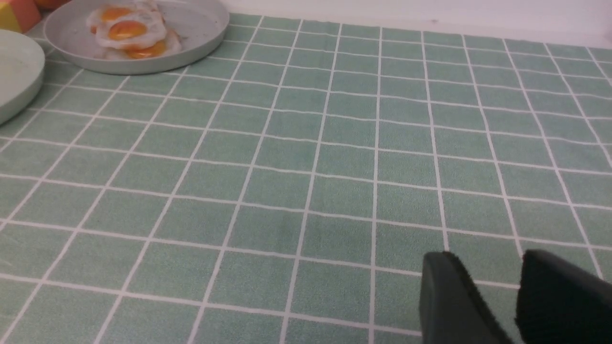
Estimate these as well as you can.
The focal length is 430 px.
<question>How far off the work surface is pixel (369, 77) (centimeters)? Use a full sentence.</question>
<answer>Measured up from the work surface, pixel (369, 77) is at 0.0 cm.</answer>
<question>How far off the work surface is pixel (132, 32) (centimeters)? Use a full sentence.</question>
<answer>Relative to the work surface, the height of pixel (132, 32) is 2.4 cm.</answer>
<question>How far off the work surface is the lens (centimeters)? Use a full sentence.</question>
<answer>The lens's height over the work surface is 22.4 cm.</answer>
